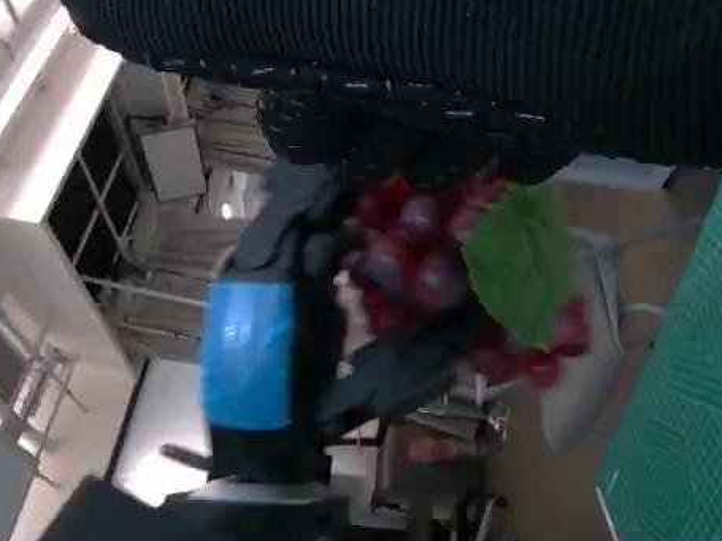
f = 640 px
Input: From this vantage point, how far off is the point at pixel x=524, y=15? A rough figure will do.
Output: 80 mm
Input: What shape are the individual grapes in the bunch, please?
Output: The individual grapes are roundish.
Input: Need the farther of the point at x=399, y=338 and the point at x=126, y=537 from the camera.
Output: the point at x=399, y=338
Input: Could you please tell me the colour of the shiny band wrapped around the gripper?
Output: The band is bright blue.
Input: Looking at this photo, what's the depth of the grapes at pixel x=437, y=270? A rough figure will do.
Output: 192 mm
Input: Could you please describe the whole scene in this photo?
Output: A gripper is at a bunch of grapes with a leaf attached, seen close up in a sideways view. A dark ribbed object runs along the top, and a textured surface is visible at the right edge. Behind them is a cluttered indoor room with furniture and bright lighting.
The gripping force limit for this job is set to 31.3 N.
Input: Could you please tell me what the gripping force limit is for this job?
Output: 31.3 N
